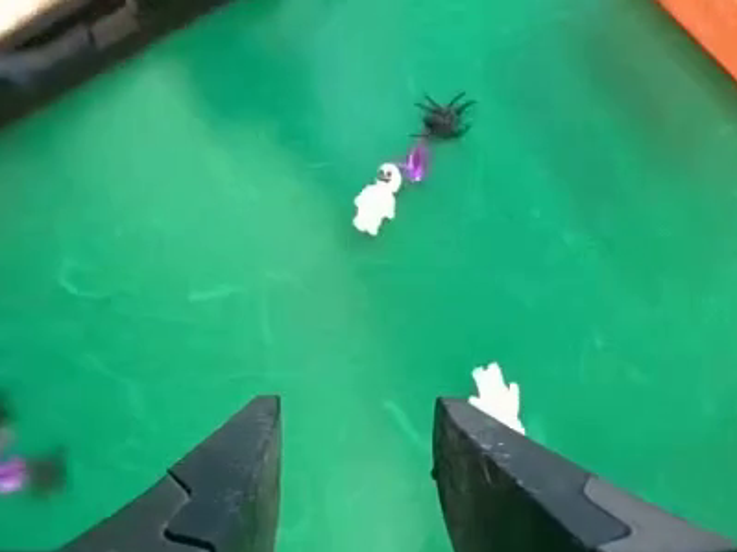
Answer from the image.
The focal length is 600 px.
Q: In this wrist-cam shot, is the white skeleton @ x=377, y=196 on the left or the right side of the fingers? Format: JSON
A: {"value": "right"}
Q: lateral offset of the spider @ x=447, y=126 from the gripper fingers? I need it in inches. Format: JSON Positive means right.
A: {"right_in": 2.2}
